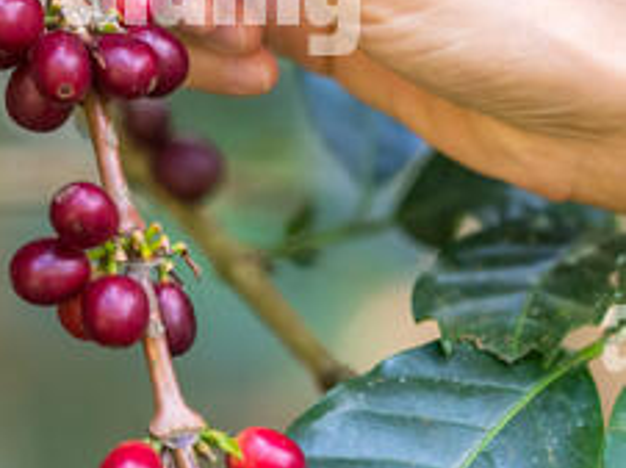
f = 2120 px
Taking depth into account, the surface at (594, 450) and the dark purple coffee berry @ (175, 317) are 11 cm apart.
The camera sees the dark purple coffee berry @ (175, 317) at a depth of 45 cm.
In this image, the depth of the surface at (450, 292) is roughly 54 cm.
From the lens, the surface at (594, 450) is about 49 cm away.
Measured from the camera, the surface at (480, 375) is 51 cm away.
